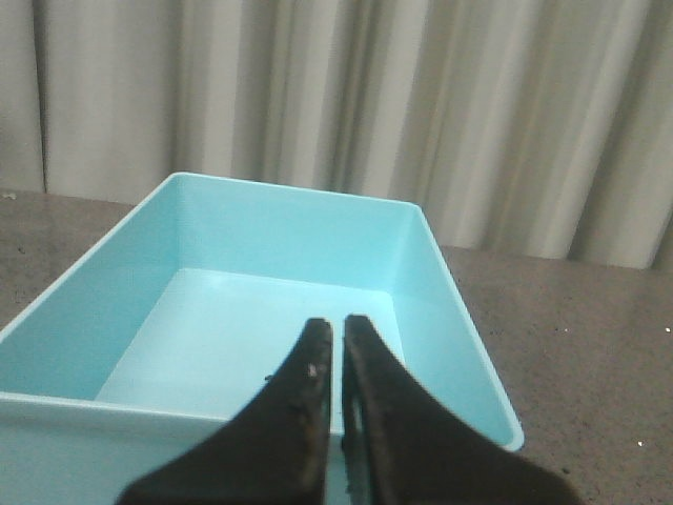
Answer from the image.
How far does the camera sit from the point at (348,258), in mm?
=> 515 mm
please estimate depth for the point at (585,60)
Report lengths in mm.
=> 624 mm
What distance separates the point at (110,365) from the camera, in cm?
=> 35.8 cm
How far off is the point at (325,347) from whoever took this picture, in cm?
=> 9.5 cm
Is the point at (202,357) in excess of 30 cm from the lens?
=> yes
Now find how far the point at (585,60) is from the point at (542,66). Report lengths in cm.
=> 4.9 cm
